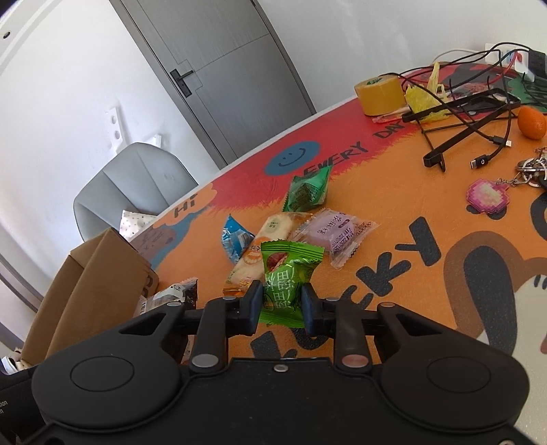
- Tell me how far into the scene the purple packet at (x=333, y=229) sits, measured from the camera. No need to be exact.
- 20cm
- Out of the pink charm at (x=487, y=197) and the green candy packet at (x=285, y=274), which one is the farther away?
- The pink charm
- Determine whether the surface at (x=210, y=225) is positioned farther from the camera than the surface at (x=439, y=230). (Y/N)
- Y
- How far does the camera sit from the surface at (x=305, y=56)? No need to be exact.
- 132cm
